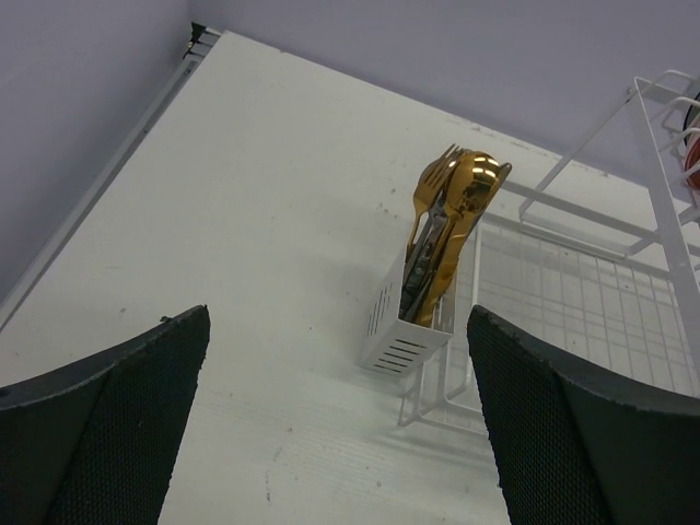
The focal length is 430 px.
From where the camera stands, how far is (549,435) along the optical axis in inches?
3.23

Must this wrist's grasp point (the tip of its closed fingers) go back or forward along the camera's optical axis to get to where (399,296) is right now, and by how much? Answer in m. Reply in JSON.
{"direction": "forward", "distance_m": 0.209}

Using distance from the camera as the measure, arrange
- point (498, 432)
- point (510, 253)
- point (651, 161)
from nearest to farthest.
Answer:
point (498, 432) → point (651, 161) → point (510, 253)

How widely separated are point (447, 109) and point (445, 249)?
41.4cm

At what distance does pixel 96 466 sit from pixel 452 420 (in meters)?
0.385

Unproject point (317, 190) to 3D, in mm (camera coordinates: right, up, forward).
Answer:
(-49, 94, 534)

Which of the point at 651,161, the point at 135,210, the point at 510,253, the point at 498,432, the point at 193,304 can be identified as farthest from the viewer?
the point at 510,253

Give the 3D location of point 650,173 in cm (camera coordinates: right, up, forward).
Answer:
(22.2, 7.0, 32.0)

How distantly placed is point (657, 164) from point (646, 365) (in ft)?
1.048

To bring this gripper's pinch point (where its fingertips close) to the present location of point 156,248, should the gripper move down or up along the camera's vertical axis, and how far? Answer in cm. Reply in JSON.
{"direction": "up", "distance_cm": 4.2}

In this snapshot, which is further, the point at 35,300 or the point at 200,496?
the point at 35,300

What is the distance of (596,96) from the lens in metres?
0.626

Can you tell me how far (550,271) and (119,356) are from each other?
0.558 m

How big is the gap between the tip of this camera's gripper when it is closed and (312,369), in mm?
283

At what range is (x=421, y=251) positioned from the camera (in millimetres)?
370

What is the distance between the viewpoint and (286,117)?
58.6cm

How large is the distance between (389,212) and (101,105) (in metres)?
0.366

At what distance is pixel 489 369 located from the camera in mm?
123

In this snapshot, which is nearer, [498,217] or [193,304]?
[193,304]

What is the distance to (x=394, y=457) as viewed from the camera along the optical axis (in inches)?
15.52

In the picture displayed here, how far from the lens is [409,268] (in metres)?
0.379

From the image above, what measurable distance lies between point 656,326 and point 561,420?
607mm

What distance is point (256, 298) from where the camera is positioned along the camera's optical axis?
441mm

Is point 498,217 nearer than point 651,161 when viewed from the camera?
No

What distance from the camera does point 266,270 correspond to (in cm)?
46.0

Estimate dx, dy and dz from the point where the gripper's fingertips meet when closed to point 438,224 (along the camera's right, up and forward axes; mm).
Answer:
(75, 59, 205)

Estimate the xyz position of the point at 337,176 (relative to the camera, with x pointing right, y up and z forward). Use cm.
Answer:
(-2.6, 11.6, 55.4)
